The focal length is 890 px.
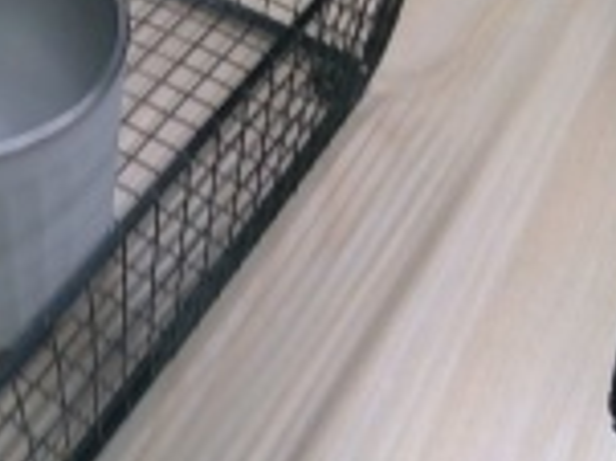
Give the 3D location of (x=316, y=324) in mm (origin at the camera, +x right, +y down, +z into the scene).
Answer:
(1, 31, 300)

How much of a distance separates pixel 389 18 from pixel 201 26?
0.081 meters

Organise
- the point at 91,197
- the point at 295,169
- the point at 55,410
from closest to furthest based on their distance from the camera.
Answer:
the point at 91,197 < the point at 55,410 < the point at 295,169

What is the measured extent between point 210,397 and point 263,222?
6.8cm

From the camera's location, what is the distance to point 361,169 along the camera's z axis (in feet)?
1.117

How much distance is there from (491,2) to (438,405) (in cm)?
19.6

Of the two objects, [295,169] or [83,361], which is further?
[295,169]

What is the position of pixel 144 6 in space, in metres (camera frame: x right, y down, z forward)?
(-0.070, -0.097, 0.376)

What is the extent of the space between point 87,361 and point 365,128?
0.144 m

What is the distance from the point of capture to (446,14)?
1.304ft

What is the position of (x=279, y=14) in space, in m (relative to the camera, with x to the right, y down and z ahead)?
(-0.013, -0.092, 0.382)

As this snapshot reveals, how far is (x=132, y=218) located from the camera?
0.617ft

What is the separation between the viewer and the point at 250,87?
0.218 m

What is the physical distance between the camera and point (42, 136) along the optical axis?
18.3 centimetres

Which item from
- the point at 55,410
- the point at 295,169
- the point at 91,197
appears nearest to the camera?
the point at 91,197

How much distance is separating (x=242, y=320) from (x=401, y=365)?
0.052 metres

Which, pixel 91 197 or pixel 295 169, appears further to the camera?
pixel 295 169

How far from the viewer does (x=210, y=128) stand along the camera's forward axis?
206 millimetres

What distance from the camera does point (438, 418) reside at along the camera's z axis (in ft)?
0.949

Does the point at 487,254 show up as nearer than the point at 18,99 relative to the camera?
No

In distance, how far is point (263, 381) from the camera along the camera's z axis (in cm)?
28.5

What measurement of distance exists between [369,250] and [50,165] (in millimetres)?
151

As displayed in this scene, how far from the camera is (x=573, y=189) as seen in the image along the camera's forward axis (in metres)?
0.352
